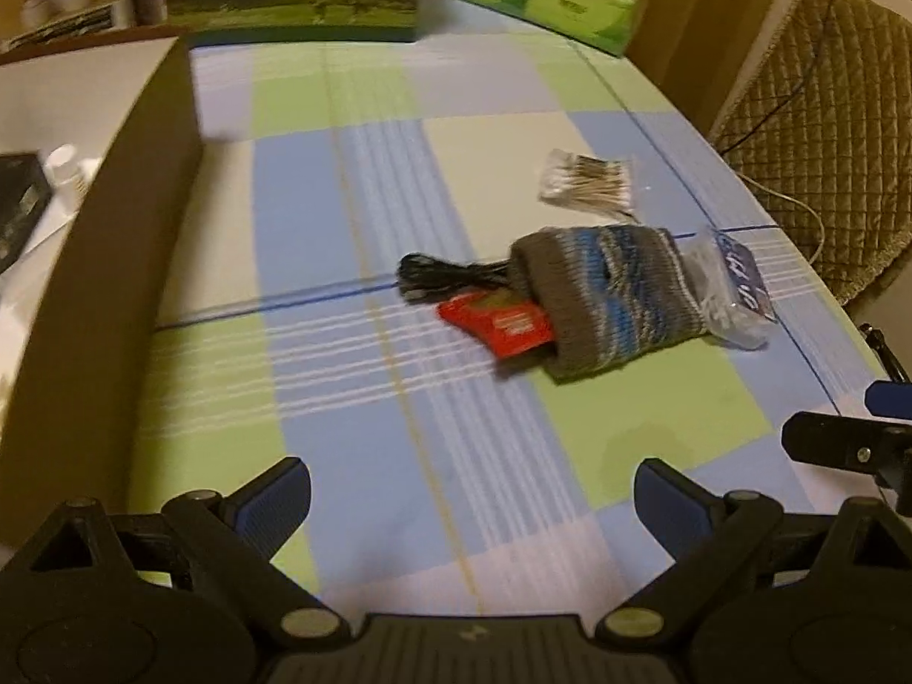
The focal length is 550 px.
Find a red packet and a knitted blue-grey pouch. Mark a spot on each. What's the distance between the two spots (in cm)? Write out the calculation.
Red packet: at (499, 327), depth: about 29.6 cm
Knitted blue-grey pouch: at (612, 296), depth: about 32.8 cm
Difference in the image plane: about 7.3 cm
Depth difference = 32.8 - 29.6 = 3.2 cm
Distance = sqrt(difference in the image plane^2 + depth difference^2) = sqrt(7.3^2 + 3.2^2) = 8.0 cm
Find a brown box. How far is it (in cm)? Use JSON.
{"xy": [110, 273], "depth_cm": 22.4}
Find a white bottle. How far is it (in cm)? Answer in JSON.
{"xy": [64, 160], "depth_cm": 29.6}
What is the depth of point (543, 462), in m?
0.29
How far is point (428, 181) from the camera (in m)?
0.40
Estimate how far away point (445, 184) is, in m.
0.40
